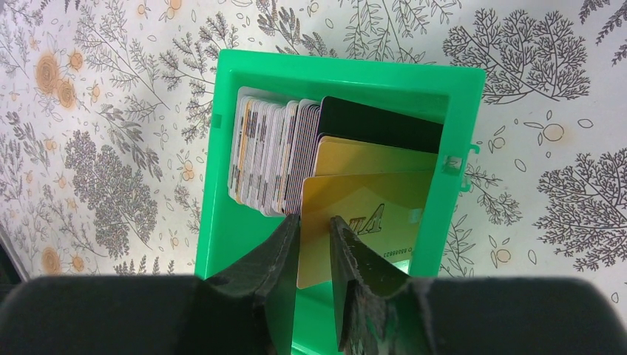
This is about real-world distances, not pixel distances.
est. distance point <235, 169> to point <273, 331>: 11 centimeters.
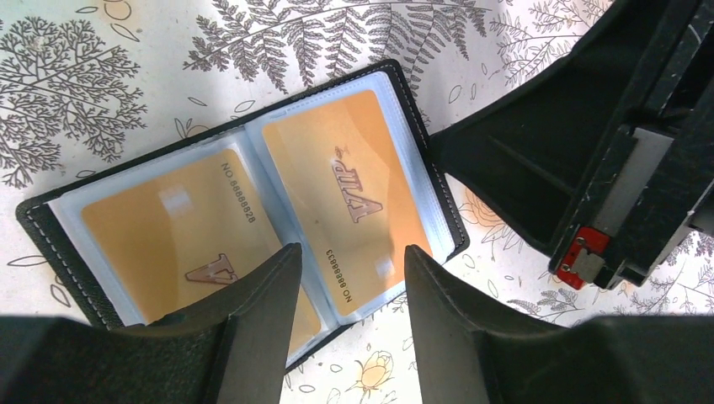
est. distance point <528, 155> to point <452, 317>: 8 centimeters.
